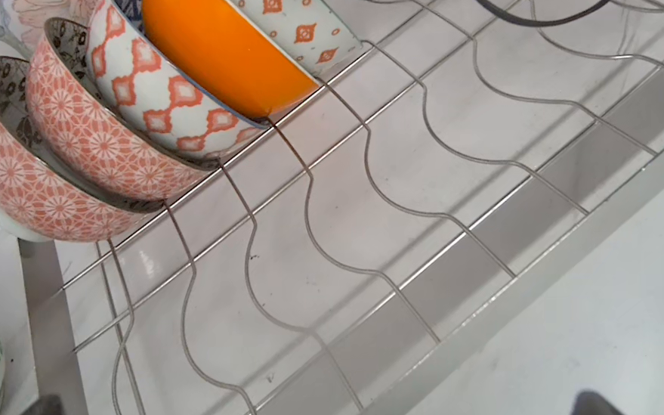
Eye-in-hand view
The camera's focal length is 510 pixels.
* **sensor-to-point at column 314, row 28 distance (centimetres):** 24.2
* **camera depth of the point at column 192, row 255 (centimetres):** 31.8
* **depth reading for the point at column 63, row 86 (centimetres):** 22.5
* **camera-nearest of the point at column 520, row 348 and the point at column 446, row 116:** point at column 520, row 348
